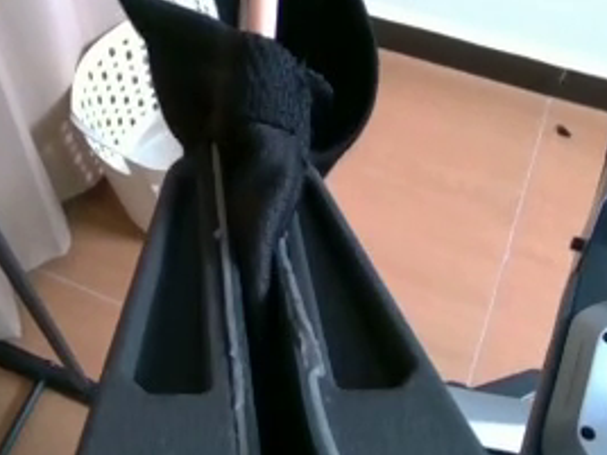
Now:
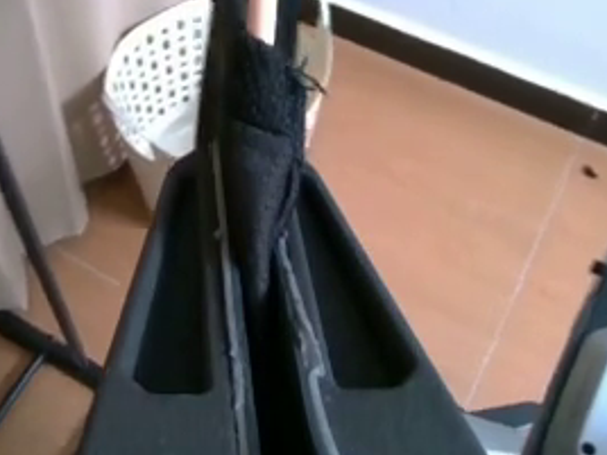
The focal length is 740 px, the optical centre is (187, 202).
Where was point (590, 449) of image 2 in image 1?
[588, 433]
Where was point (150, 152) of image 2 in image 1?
[125, 166]
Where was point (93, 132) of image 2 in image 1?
[66, 151]
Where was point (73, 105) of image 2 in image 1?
[42, 127]
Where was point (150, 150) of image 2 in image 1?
[124, 164]
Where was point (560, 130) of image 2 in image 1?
[529, 93]
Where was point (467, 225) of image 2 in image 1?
[449, 198]
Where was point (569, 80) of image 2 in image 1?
[532, 42]
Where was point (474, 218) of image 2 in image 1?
[455, 191]
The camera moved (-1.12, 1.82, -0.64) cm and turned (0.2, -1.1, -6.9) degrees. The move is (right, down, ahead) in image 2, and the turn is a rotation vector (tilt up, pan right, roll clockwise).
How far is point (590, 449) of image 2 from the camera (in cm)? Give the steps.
Match in image 1: (588, 433)
Lens distortion: small
Without the rotation = (588, 433) rotated by (-0.2, 1.1, 6.9) degrees = (576, 486)
Parallax in y = 486 - 449 = 37 px
Pixels from centre = 486 - 202 = 284 px
Depth = (focal length * move down - pixels from centre * move ahead) / parallax = (740 * 1.82 - 284 * (-0.64)) / 37 = (1346.8 - (-181.76)) / 37 = 1528.56 / 37 = 41.3 cm
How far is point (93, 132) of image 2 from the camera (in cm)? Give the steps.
Match in image 1: (66, 151)
Lens distortion: small
Without the rotation = (66, 151) rotated by (-0.2, 1.1, 6.9) degrees = (87, 140)
Parallax in y = 140 - 132 = 8 px, too small to triangulate
Depth by eye: about 136.5 cm
